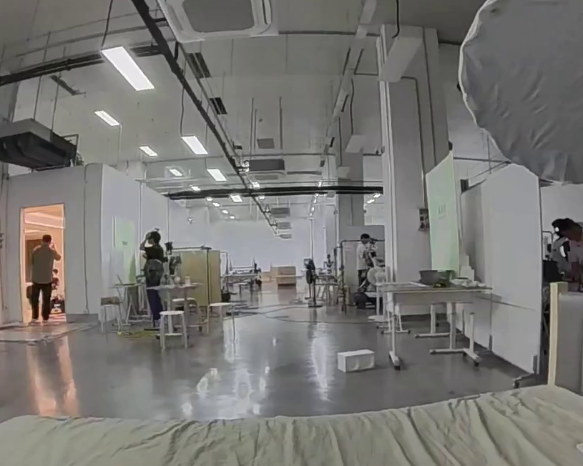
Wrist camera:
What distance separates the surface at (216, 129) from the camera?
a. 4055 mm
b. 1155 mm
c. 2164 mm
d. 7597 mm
d

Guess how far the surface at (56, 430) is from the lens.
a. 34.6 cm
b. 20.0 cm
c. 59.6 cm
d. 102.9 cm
d

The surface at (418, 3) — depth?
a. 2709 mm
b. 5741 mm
b

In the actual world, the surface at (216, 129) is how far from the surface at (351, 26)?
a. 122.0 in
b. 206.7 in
a

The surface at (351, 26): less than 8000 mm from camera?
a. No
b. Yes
b

